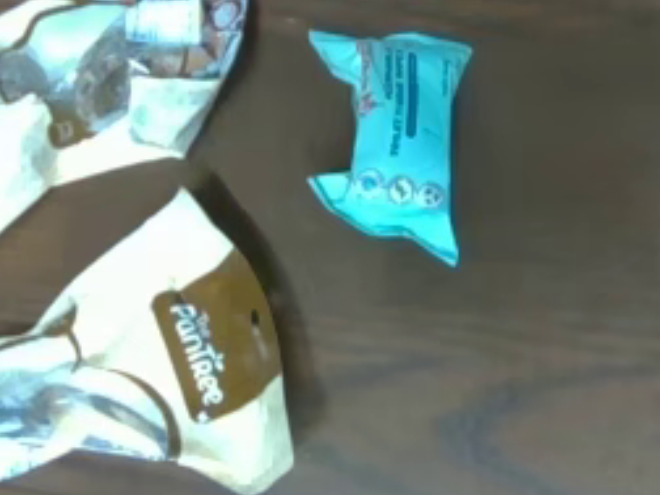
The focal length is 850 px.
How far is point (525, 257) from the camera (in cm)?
42.8
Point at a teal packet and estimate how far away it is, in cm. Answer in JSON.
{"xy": [404, 69], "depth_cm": 42.0}
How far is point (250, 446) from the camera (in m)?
0.402
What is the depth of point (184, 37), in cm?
46.1
